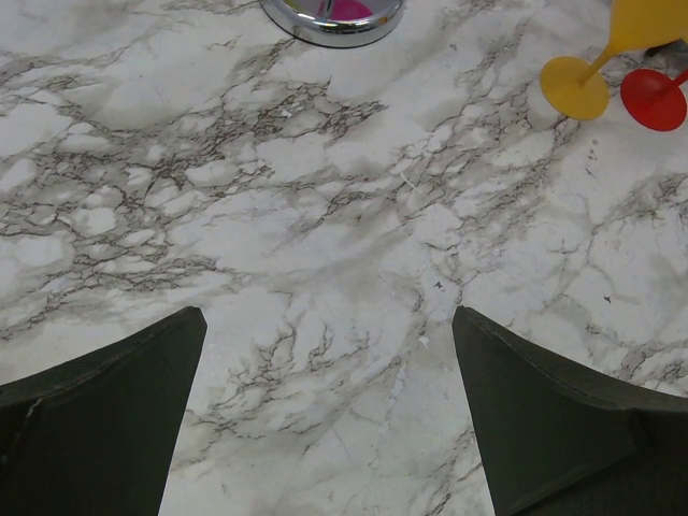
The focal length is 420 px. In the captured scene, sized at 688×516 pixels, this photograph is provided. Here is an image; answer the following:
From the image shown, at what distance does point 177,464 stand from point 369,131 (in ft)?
0.980

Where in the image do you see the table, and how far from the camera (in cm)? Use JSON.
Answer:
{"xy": [328, 312], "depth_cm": 32.3}

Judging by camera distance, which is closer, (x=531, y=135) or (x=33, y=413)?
(x=33, y=413)

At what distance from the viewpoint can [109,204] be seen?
320mm

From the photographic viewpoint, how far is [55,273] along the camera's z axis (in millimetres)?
300

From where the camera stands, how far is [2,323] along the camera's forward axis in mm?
286

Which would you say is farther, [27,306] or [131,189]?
[131,189]

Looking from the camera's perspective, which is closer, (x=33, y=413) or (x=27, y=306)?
(x=33, y=413)

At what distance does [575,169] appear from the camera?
0.395 meters

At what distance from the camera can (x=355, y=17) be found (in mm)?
383

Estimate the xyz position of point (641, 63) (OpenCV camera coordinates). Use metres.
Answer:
(0.315, -0.214, 0.446)

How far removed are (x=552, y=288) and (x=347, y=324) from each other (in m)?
0.179

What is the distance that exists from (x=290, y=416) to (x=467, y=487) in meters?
0.138

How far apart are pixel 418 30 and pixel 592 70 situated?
6.70 inches

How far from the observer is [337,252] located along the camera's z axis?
1.105ft

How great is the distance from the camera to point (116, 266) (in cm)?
30.8

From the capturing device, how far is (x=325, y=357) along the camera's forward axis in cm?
31.3

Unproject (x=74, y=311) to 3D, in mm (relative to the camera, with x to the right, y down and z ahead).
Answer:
(-193, 34, 296)
